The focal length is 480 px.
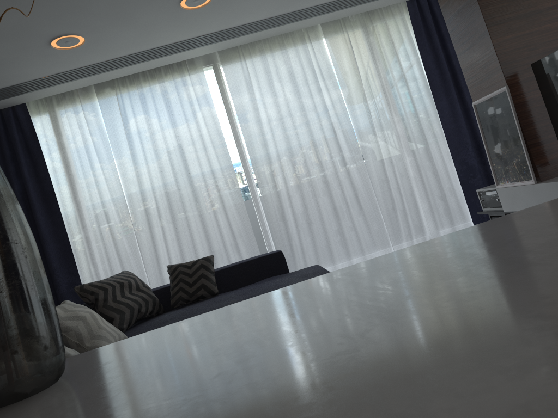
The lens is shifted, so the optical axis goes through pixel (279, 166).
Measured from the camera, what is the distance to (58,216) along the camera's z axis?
4.63 m

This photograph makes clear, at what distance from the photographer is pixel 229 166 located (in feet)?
16.0

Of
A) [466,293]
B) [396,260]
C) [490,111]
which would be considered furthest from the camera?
[490,111]

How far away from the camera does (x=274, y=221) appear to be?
481 centimetres

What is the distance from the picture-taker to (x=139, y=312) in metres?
3.71

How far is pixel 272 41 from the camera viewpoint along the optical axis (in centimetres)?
501

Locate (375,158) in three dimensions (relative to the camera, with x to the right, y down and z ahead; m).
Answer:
(1.00, -0.08, 4.96)

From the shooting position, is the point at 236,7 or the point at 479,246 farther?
the point at 236,7

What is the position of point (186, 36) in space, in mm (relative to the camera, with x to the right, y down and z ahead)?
(-820, -1154, 4272)

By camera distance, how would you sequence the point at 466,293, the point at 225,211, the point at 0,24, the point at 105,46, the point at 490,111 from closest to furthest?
the point at 466,293 → the point at 0,24 → the point at 490,111 → the point at 105,46 → the point at 225,211

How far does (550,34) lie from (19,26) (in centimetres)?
369

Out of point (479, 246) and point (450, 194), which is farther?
point (450, 194)

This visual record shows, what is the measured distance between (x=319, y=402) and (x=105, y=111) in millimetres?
4948

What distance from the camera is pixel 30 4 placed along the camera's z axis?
3.05 m

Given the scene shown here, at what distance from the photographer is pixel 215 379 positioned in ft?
1.17

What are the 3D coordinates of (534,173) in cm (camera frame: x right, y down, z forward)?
(177, 5, 333)

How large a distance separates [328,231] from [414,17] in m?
2.45

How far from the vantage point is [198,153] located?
4.86 metres

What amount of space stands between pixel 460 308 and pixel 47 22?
362 cm

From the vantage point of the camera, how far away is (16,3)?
300 cm

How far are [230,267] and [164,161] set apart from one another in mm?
1374

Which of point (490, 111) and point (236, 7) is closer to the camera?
point (490, 111)

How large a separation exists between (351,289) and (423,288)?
0.10m
